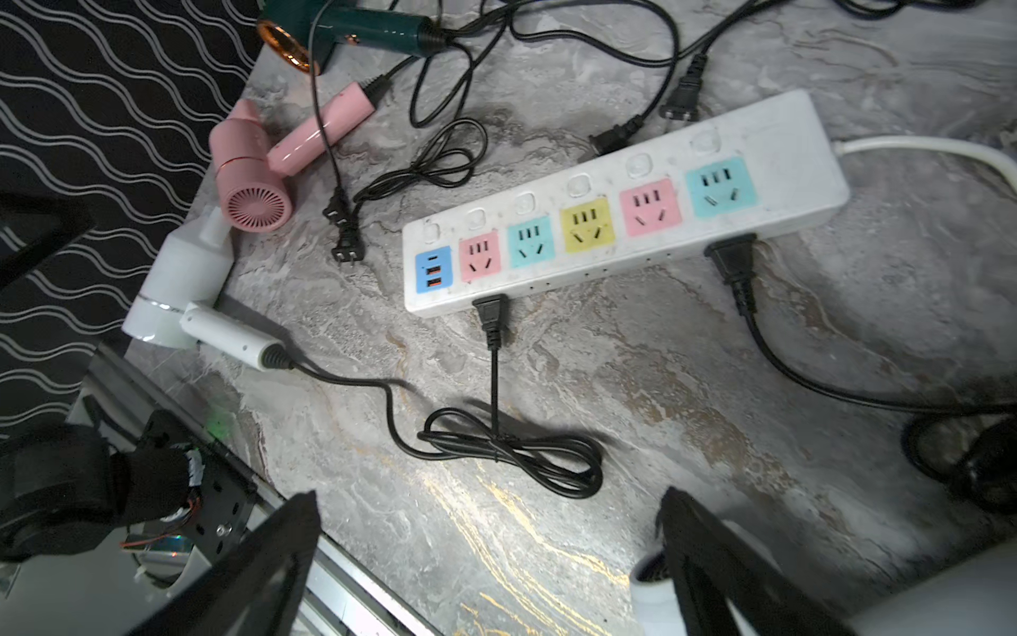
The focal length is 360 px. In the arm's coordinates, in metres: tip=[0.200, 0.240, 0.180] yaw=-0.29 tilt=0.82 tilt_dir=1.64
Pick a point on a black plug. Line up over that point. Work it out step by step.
Black plug: pixel (729, 253)
Going straight down, the gripper lands at: (580, 461)
Offset right in the picture ≈ 0.105 m
Offset up in the picture ≈ 0.123 m
Picture right, in the arm's axes = (cos(yaw), sin(yaw)) = (cos(-0.29), sin(-0.29)) = (0.958, -0.286)
Picture up, in the arm's axes = (-sin(yaw), cos(yaw)) = (0.286, 0.958)
Move = offset right × picture right + offset up × picture up = 0.105 × (0.958, -0.286) + 0.123 × (0.286, 0.958) = (0.136, 0.088) m
New position = tip + move = (0.200, 0.240) + (0.136, 0.088) = (0.336, 0.328) m
Length of the move = √(0.136² + 0.088²) = 0.162 m
Lined up before moving (within 0.02 m)? 0.162 ≥ 0.02, so no
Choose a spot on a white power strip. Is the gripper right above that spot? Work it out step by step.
White power strip: pixel (743, 173)
Going straight down, the gripper lands at: (580, 461)
Offset right in the picture ≈ 0.118 m
Offset up in the picture ≈ 0.169 m
Picture right, in the arm's axes = (cos(yaw), sin(yaw)) = (cos(-0.29), sin(-0.29)) = (0.958, -0.286)
Picture up, in the arm's axes = (-sin(yaw), cos(yaw)) = (0.286, 0.958)
Move = offset right × picture right + offset up × picture up = 0.118 × (0.958, -0.286) + 0.169 × (0.286, 0.958) = (0.161, 0.128) m
New position = tip + move = (0.200, 0.240) + (0.161, 0.128) = (0.361, 0.368) m
Length of the move = √(0.161² + 0.128²) = 0.206 m
Lined up (within 0.02 m)? 0.206 ≥ 0.02, so no
